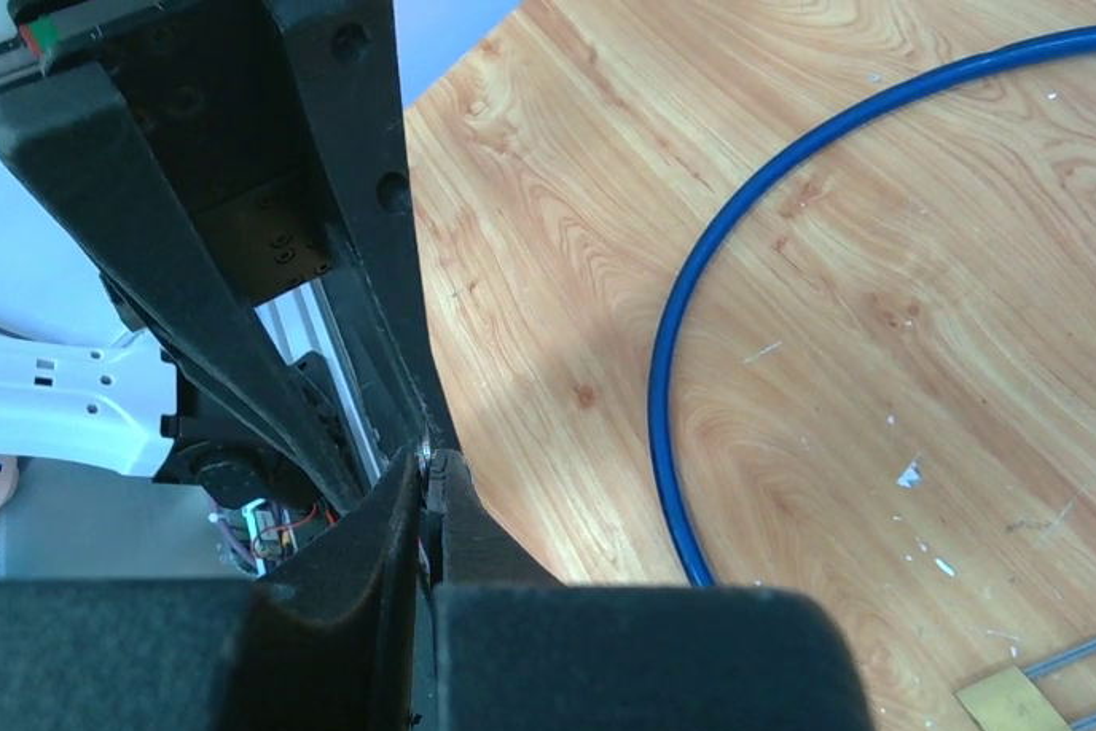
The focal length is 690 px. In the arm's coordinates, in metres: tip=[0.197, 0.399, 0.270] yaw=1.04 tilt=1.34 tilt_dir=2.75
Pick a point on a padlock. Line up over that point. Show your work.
Padlock: at (1007, 704)
Where the gripper would land: (705, 601)
Offset right in the image ≈ 0.112 m
Offset up in the image ≈ -0.048 m
Image right, in the arm's axes = (cos(yaw), sin(yaw)) = (cos(1.04), sin(1.04)) = (0.506, 0.862)
Image up, in the arm's axes = (-sin(yaw), cos(yaw)) = (-0.862, 0.506)
Move = offset right × image right + offset up × image up = 0.112 × (0.506, 0.862) + (-0.048) × (-0.862, 0.506) = (0.098, 0.072) m
Target = tip + move = (0.197, 0.399) + (0.098, 0.072) = (0.295, 0.471) m
Length of the move = √(0.098² + 0.072²) = 0.122 m
Already lined up (within 0.02 m)? 0.122 ≥ 0.02, so no
